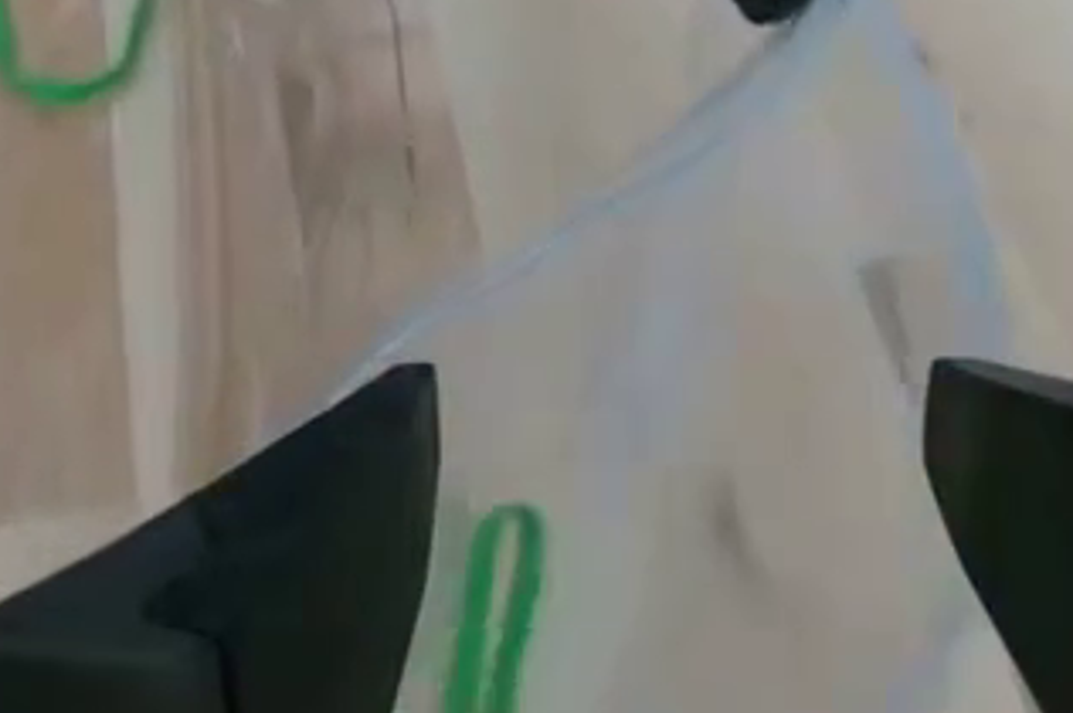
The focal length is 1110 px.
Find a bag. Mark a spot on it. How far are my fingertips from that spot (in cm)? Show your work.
Where the fingertips would meet: at (687, 401), depth ≈ 10.9 cm
Bag: at (697, 599), depth ≈ 24.0 cm
Forward = object depth - fingertip depth = 24.0 - 10.9 = 13.1 cm
Right of the fingertips ≈ 1.5 cm
Down from the fingertips ≈ 6.5 cm
Distance = sqrt(forward^2 + right^2 + down^2) = sqrt(13.1^2 + 1.5^2 + 6.5^2) = 14.7 cm
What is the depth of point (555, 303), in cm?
26.9
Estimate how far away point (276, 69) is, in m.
0.296
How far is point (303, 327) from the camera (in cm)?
26.4
